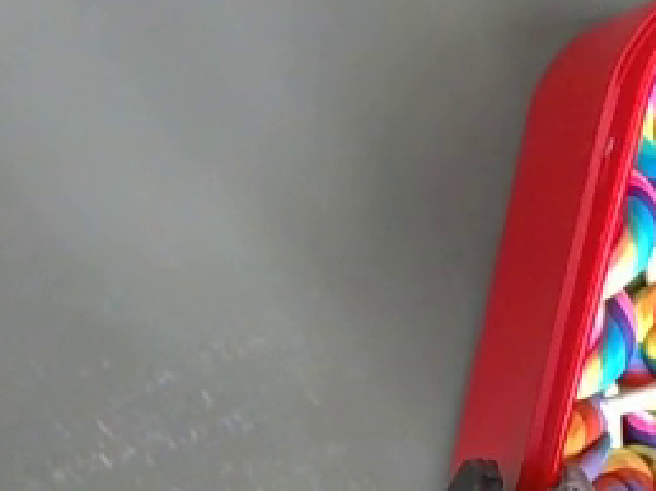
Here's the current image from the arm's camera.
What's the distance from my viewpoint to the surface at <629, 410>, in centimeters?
The z-distance from the camera to the surface at <629, 410> is 16.5cm.
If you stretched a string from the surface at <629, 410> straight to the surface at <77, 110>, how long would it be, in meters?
The distance of the surface at <629, 410> from the surface at <77, 110> is about 0.108m.
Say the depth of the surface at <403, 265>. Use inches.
The camera sees the surface at <403, 265> at a depth of 7.4in.
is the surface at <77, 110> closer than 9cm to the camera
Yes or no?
No
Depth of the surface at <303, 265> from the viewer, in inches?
The camera sees the surface at <303, 265> at a depth of 7.4in.
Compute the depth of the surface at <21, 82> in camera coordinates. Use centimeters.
Looking through the camera, the surface at <21, 82> is about 18.4cm away.
